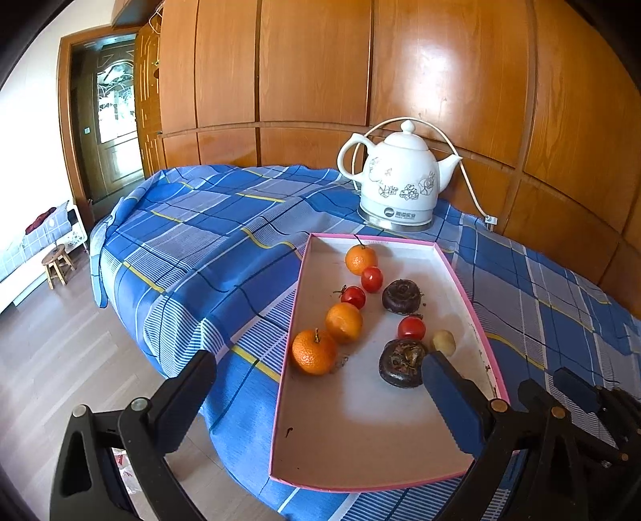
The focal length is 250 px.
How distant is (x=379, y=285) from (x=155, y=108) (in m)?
2.395

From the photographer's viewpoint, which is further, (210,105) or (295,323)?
(210,105)

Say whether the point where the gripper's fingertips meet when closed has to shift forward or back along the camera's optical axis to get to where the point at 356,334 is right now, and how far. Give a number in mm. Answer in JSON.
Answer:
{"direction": "forward", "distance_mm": 83}

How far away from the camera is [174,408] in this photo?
0.208ft

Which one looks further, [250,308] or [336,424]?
[250,308]

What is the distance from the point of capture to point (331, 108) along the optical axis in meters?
0.540

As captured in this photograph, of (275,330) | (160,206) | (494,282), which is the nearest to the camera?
(275,330)

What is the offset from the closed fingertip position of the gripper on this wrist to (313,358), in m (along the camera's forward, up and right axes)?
(0.050, -0.026, -0.003)

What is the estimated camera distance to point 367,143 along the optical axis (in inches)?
15.44

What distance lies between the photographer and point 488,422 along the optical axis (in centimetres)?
5.3

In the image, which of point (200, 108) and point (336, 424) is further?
point (200, 108)

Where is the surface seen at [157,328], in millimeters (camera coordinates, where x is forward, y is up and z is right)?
(250, -61, -196)

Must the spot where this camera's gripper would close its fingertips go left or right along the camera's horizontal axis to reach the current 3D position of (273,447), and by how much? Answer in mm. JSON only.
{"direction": "left", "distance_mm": 28}

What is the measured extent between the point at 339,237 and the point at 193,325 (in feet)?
0.725

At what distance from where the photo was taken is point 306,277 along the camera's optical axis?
0.289m

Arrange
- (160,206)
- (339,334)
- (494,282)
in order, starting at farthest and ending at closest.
(160,206) > (494,282) > (339,334)

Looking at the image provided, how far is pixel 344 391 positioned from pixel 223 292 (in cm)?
18.2

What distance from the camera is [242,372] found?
0.669ft

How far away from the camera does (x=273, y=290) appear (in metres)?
0.281

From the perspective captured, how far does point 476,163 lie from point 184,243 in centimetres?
62.9

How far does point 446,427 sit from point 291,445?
0.413ft

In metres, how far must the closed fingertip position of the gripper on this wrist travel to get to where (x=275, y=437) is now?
0.074

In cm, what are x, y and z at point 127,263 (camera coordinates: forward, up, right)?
(33.3, 2.8, -33.3)

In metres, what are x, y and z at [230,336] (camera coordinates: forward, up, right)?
(0.225, -0.056, -0.086)

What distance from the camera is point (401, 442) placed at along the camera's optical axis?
0.152 metres

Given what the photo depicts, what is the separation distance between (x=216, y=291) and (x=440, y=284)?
0.288 metres

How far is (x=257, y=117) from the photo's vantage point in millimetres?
662
